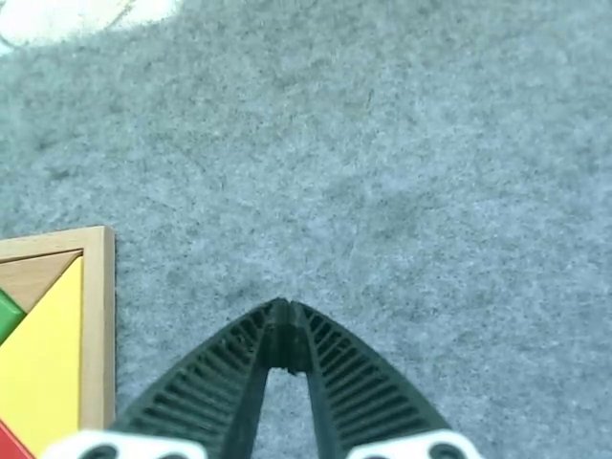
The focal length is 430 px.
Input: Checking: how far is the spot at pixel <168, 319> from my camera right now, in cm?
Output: 18.6
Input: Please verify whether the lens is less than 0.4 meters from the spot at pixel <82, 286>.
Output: yes
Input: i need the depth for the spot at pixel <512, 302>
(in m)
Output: 0.170
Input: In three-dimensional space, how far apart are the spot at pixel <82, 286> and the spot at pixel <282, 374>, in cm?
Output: 9.3
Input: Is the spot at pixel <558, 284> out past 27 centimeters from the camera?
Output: no
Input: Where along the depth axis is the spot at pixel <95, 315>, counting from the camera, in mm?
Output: 181
